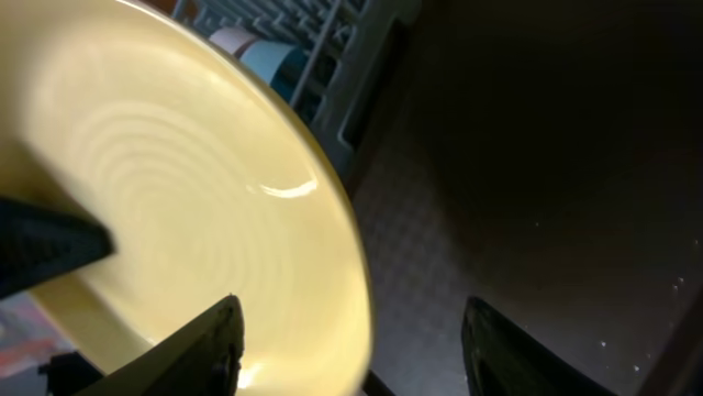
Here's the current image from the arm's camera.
rack in view = yes
